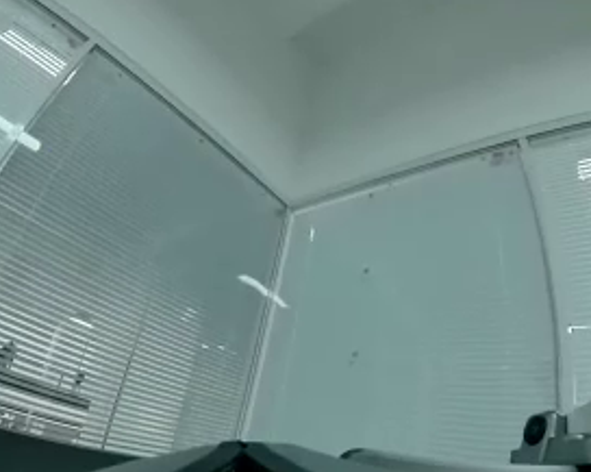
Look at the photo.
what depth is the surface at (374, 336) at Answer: Roughly 120 cm.
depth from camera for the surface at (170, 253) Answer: Roughly 121 cm.
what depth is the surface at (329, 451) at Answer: Roughly 103 cm.
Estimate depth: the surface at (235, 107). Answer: Roughly 169 cm.
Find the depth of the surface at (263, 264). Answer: Roughly 163 cm.
